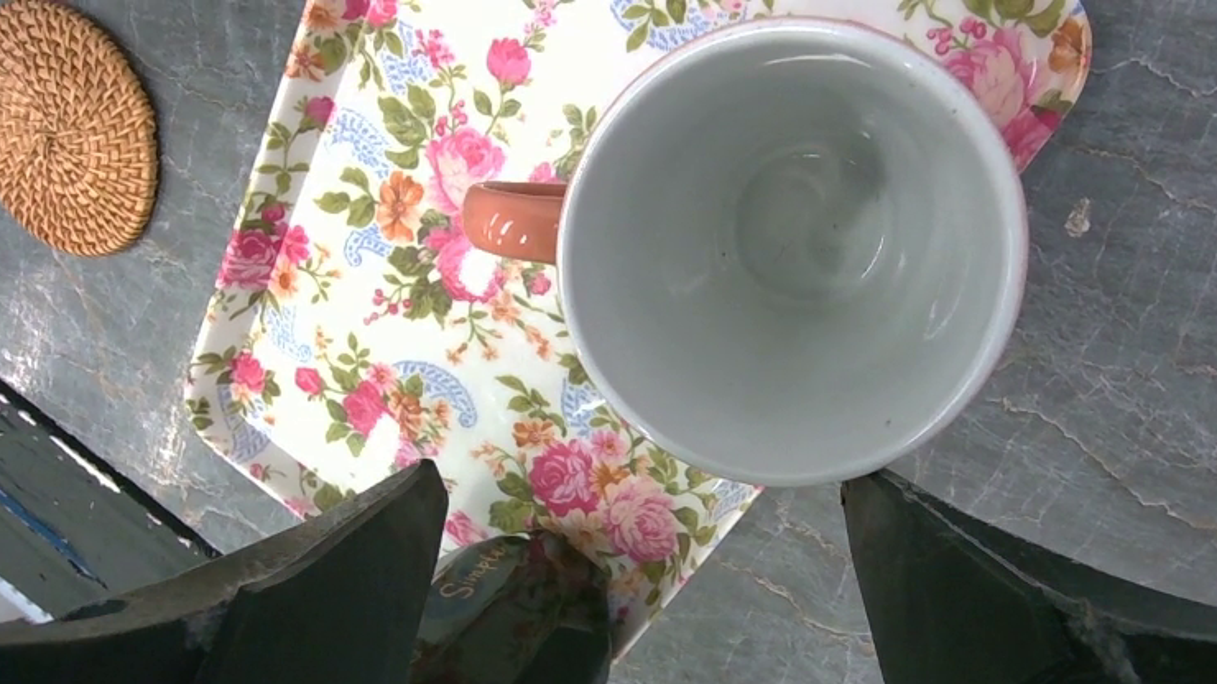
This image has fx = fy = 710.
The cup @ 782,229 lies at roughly 8.2 inches from the camera.
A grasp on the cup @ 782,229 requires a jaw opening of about 3.2 inches.
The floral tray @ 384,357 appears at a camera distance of 11.0 inches.
